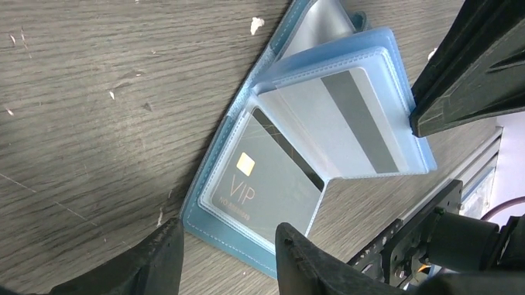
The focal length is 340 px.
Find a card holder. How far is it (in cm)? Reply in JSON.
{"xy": [278, 152], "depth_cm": 18.3}
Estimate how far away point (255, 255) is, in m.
0.19
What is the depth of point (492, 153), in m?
0.54
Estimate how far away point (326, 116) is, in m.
0.17
